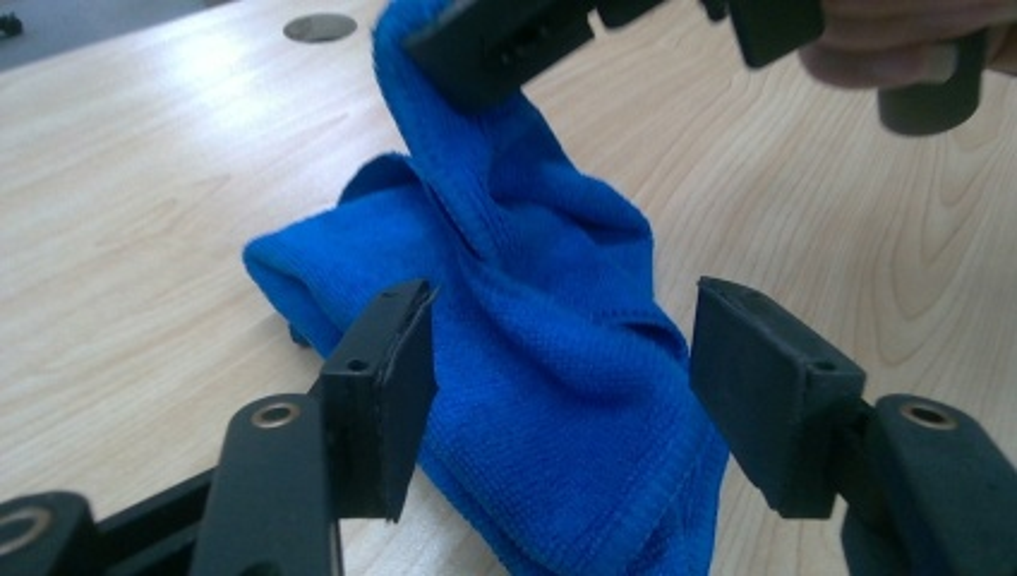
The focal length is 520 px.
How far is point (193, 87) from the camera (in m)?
0.301
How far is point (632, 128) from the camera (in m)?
0.286
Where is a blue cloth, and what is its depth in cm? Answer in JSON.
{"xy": [528, 349], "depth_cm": 14.1}
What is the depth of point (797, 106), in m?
0.309
